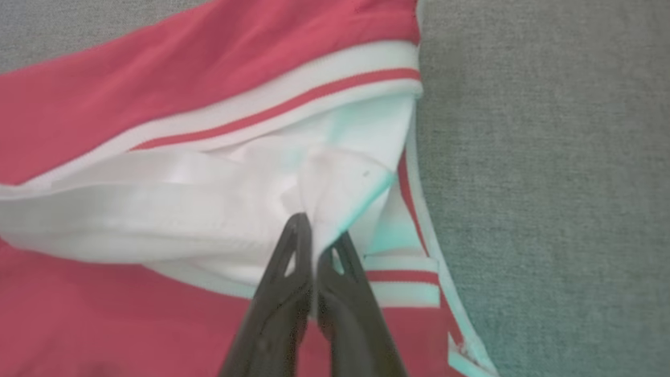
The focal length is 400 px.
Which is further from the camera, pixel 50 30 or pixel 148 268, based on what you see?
pixel 50 30

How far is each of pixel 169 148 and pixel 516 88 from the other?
12.9 cm

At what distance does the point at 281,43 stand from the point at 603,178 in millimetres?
120

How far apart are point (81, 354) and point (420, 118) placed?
152 millimetres

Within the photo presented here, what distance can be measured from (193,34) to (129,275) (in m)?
0.090

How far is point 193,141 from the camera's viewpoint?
132mm

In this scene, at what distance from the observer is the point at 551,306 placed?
0.130 meters

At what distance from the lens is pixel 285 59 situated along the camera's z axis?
0.132m

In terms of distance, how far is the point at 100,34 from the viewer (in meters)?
0.192

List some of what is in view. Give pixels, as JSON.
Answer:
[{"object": "striped band", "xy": [292, 100]}, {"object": "white inner fabric", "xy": [324, 194]}]

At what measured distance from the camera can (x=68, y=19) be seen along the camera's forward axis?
0.655 feet

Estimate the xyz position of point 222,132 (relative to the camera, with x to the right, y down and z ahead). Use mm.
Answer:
(-38, -19, 131)

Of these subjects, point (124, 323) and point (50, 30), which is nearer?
point (124, 323)

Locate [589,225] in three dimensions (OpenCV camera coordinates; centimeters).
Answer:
(8.5, 1.2, 13.6)

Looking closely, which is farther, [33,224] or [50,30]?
[50,30]

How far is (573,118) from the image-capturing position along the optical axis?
0.150 metres

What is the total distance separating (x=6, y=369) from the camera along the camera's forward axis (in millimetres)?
136

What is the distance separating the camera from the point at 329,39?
0.127 m
